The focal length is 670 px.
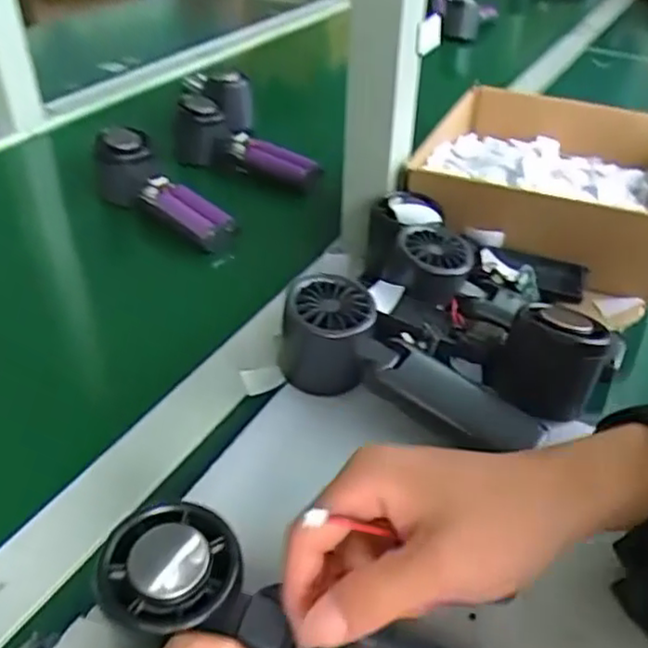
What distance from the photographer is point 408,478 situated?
0.843 ft

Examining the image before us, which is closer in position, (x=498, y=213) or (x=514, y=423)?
(x=514, y=423)

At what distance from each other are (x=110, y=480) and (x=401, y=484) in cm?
17.6

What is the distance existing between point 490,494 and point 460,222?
1.003ft

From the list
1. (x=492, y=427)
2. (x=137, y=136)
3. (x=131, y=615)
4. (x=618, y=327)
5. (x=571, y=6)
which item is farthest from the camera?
(x=571, y=6)

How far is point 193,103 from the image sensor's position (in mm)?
659

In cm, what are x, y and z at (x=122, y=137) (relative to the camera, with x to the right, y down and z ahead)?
(-17.8, -16.4, 58.9)

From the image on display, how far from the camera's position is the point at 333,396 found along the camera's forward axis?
401 millimetres

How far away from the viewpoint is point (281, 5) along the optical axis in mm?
1295

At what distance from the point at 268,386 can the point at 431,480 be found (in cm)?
18.6

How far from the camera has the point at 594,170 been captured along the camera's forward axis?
584mm

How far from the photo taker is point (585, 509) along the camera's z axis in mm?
250

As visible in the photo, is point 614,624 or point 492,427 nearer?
point 614,624

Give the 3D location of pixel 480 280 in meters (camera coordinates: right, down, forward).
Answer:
(0.109, -0.030, 0.466)

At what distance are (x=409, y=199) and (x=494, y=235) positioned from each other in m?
0.071

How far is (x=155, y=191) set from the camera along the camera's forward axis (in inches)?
22.68

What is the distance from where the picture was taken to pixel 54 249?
817 mm

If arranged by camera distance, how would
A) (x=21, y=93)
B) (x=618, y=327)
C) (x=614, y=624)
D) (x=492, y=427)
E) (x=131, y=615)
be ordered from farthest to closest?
(x=21, y=93) → (x=618, y=327) → (x=492, y=427) → (x=614, y=624) → (x=131, y=615)

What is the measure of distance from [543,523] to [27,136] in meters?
0.710

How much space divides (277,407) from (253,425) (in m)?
0.017

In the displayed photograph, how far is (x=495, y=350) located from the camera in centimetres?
40.0

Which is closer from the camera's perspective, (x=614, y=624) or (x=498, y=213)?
(x=614, y=624)

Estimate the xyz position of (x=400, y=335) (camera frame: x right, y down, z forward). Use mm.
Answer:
(46, 7, 400)
